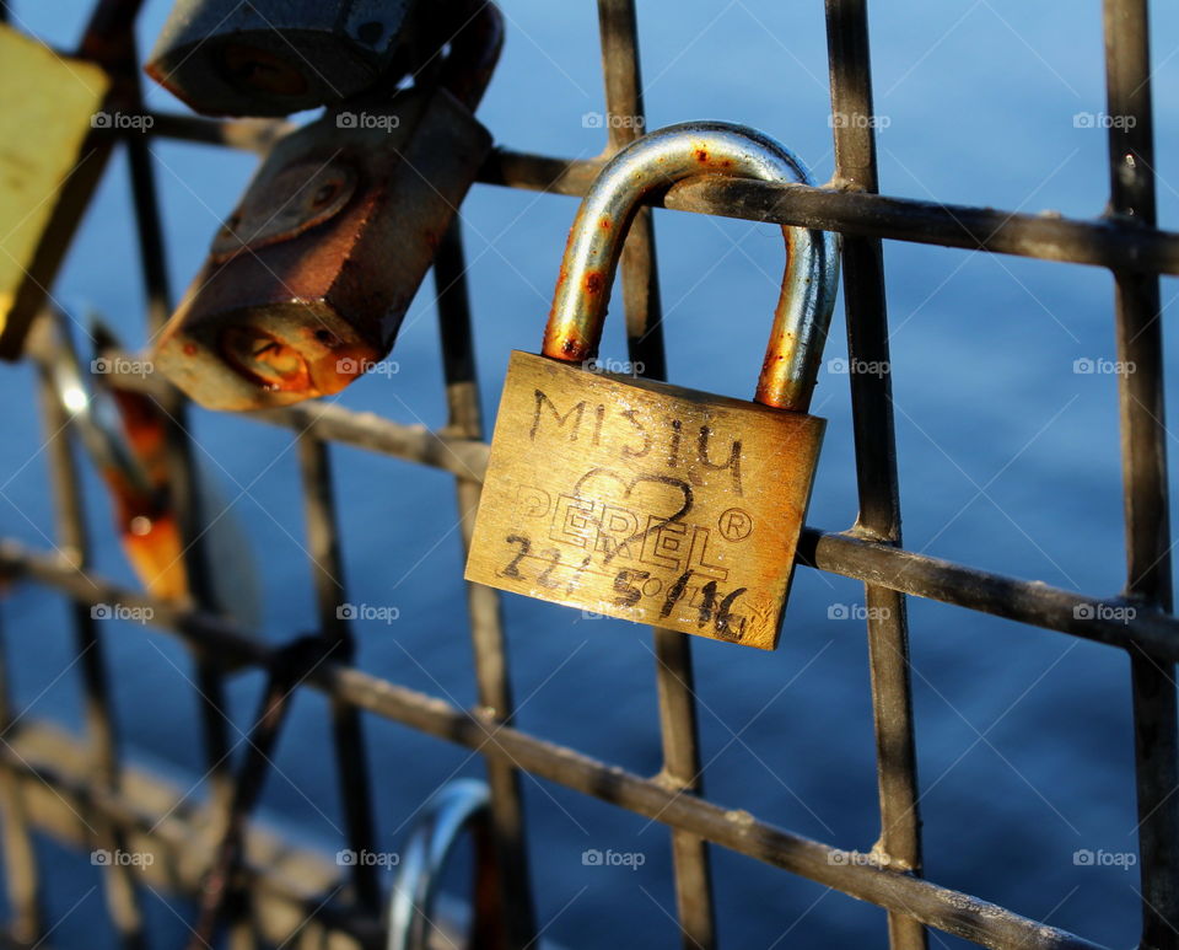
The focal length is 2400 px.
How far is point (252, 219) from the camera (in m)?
0.350
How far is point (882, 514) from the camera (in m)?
0.335
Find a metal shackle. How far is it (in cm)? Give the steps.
Position in the image: (660, 173)
Opposite edges: (581, 203), (832, 304)
Span in the image = √((832 − 581)² + (304 − 203)²) = 271 px
Actual span ≈ 3.5 cm
Depth = focal length × actual span ÷ span in the image = 2400 × 3.5 ÷ 271 = 31.0 cm
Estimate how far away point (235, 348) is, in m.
0.346
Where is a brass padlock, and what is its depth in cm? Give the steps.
Position in the image: (658, 444)
Opposite edges: (625, 617), (714, 123)
Span in the image = √((714 − 625)² + (617 − 123)²) = 502 px
Actual span ≈ 6.5 cm
Depth = focal length × actual span ÷ span in the image = 2400 × 6.5 ÷ 502 = 31.1 cm
